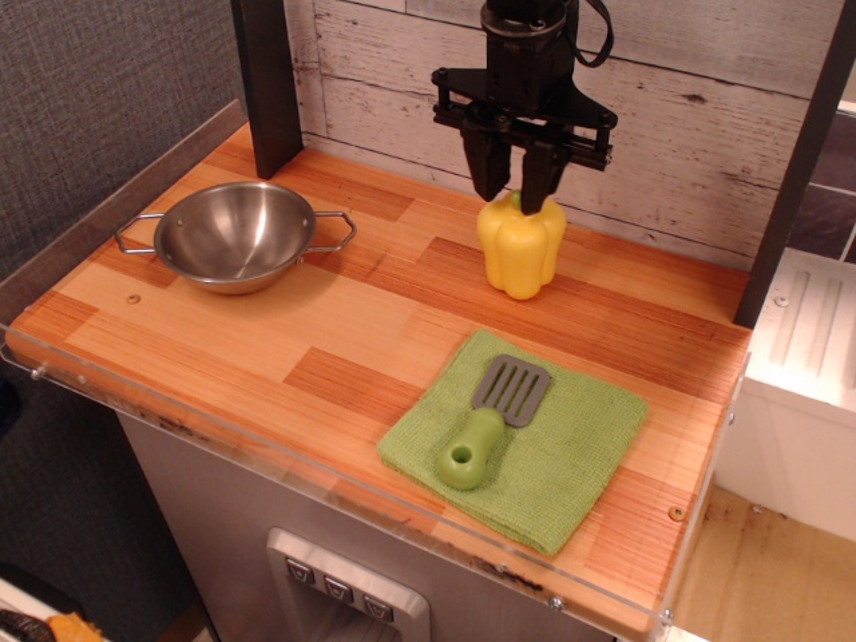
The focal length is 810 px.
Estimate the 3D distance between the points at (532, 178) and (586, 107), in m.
0.046
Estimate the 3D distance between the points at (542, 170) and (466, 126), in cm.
4.7
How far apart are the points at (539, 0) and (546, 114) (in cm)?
6.0
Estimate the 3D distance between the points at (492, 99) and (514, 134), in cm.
2.5
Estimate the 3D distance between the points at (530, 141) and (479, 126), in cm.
2.8
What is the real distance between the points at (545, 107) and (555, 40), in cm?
3.3
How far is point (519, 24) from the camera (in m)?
0.375
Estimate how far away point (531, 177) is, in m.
0.432
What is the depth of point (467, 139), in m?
0.438
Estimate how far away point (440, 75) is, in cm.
43.4
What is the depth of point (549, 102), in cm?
41.2
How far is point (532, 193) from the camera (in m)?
0.441
